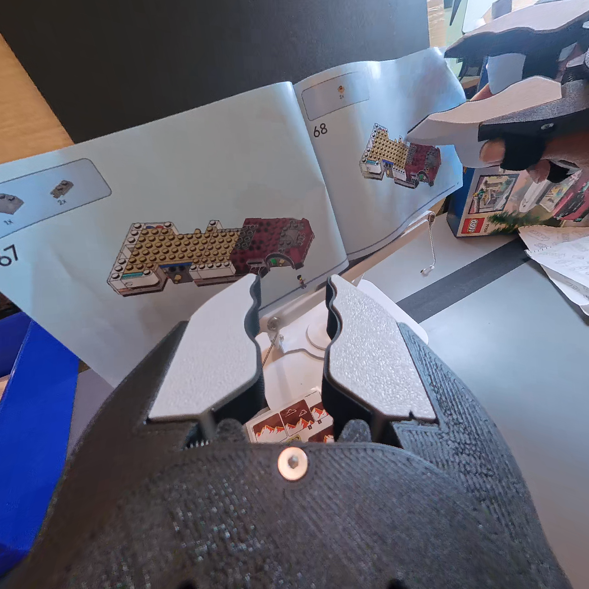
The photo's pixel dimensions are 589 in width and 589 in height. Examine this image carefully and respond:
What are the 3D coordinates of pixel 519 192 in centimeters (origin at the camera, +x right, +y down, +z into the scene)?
(36.3, -16.5, 39.9)

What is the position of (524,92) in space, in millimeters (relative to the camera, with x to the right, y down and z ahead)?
(153, -134, 164)

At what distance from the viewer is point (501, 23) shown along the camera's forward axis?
19.1cm

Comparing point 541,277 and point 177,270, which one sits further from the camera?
point 541,277

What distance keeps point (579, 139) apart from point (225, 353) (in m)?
0.26

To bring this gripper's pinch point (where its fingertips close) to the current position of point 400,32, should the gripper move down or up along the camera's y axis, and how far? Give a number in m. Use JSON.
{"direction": "up", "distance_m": 0.187}

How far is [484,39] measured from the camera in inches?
7.83

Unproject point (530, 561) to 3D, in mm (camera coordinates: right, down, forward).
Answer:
(39, 45, 41)

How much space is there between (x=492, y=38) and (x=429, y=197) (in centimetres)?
12.0

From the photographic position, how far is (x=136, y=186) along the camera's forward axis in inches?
4.94

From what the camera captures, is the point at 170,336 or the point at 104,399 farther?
the point at 104,399

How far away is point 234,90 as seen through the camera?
141 mm

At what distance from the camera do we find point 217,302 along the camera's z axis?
0.10 metres

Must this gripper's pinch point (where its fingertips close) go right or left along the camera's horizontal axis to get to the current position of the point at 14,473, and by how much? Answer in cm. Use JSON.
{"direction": "left", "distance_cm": 26.0}

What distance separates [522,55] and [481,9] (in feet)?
1.13

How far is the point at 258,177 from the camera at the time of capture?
0.505 ft

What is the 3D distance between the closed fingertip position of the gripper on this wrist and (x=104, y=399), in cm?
37.2

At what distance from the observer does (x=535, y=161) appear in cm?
18.4

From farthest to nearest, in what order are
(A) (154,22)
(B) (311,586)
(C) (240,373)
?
(A) (154,22), (C) (240,373), (B) (311,586)

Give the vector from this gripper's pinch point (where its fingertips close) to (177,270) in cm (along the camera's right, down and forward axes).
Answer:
(-6.9, -0.6, 0.3)

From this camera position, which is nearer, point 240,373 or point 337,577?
point 337,577

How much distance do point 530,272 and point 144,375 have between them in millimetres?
510

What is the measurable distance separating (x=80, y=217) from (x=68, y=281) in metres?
0.03

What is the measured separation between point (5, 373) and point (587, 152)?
0.71 metres

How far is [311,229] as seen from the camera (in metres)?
0.18

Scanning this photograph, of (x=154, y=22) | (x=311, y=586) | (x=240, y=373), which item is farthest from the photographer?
(x=154, y=22)

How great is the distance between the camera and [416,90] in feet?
0.66
